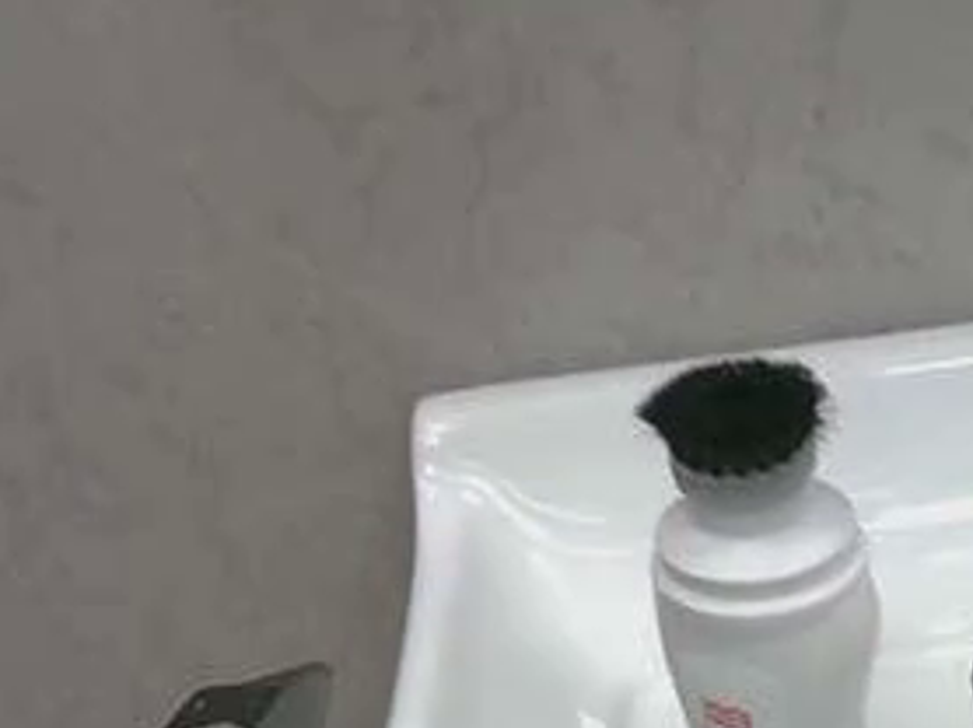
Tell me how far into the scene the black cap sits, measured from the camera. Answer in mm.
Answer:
242 millimetres
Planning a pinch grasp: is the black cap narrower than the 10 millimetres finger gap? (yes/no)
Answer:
No
